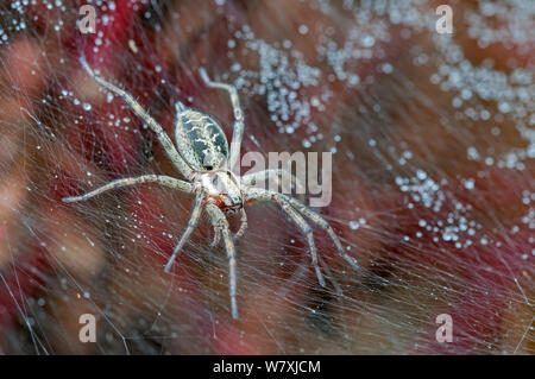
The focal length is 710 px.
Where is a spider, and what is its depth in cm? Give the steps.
Pixel: (213, 178)
Endpoints: (80, 62), (356, 269)
Span in pixels = √((356 - 80)² + (269 - 62)²) = 345 px
Real span ≈ 3.2 cm
Distance from the camera = focal length · real span / span in pixels = 710 · 3.2 / 345 = 6.6 cm
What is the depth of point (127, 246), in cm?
6.4
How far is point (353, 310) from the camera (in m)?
0.065
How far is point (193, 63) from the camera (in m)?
0.080
